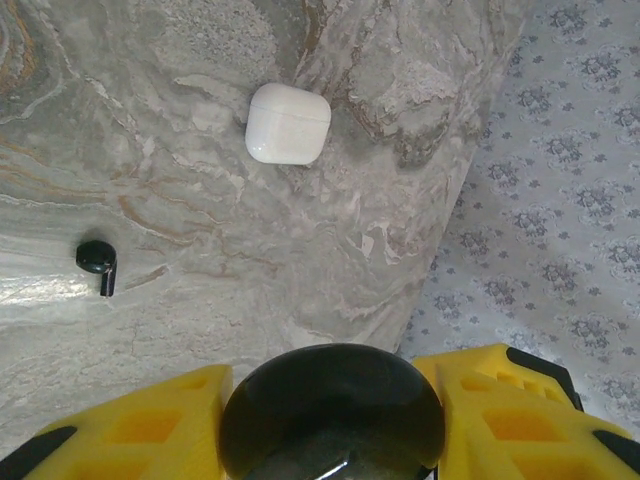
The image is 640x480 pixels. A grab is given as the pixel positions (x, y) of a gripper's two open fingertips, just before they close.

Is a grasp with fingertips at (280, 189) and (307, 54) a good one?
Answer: Yes

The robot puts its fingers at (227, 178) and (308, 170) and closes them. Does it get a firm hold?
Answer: No

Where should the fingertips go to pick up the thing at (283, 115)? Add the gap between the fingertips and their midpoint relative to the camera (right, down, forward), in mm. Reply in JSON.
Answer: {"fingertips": [[270, 176], [292, 65]], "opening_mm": 66, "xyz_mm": [-27, -71, 237]}

